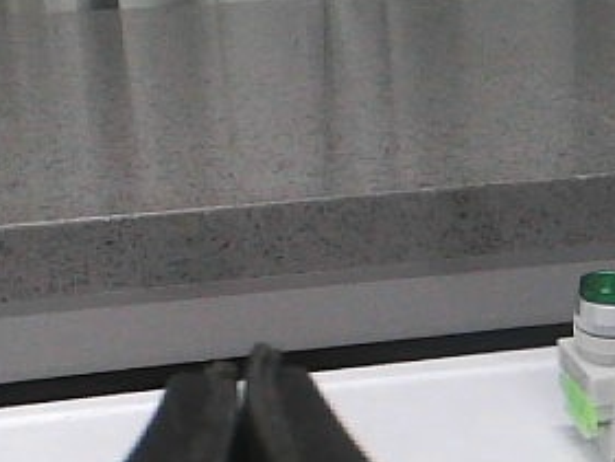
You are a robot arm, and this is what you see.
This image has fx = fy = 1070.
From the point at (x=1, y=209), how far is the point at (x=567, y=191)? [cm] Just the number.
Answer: 28.1
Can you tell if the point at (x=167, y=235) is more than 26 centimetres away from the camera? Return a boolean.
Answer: true
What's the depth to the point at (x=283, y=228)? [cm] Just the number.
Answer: 52.4
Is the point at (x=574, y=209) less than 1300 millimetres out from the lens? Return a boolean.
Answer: true
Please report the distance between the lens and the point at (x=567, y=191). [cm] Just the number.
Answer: 54.6
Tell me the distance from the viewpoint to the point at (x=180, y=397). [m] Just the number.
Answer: 0.114
